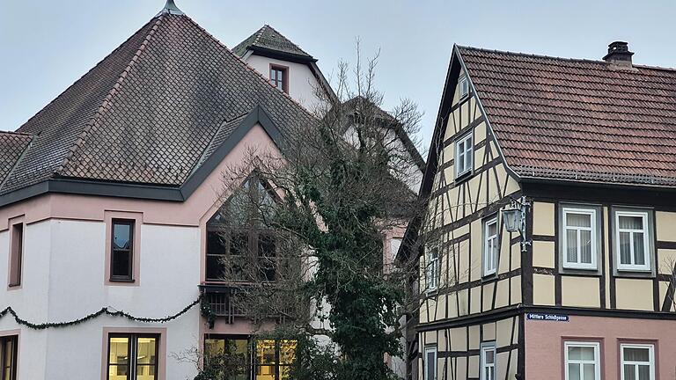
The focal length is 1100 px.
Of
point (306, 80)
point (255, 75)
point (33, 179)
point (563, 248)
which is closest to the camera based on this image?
point (563, 248)

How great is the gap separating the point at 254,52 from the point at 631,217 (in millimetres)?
20063

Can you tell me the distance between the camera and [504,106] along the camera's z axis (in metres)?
26.2

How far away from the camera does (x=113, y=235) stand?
95.9 ft

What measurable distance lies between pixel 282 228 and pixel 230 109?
9.35 meters

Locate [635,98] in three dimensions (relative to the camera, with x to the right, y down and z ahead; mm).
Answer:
(7420, -2275, 27594)

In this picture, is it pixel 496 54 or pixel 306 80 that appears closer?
pixel 496 54

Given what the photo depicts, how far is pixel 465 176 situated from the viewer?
27.9 metres

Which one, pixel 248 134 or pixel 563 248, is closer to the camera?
pixel 563 248

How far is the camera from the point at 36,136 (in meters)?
33.6

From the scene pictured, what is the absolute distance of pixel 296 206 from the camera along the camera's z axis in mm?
24828

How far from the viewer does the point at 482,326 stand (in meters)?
26.1

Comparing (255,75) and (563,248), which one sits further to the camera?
(255,75)

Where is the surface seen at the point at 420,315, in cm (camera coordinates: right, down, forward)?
(228, 348, 3064)

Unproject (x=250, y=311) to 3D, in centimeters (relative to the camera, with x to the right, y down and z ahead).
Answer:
(-210, 292, 2645)

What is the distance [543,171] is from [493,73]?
420 centimetres

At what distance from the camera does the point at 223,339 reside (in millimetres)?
30031

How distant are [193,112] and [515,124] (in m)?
10.8

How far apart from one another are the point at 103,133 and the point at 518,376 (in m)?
13.5

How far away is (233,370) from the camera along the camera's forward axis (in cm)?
2903

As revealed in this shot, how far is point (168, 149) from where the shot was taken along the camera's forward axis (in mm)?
30781

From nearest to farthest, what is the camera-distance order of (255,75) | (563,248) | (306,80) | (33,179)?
(563,248) < (33,179) < (255,75) < (306,80)

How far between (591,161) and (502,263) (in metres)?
3.06
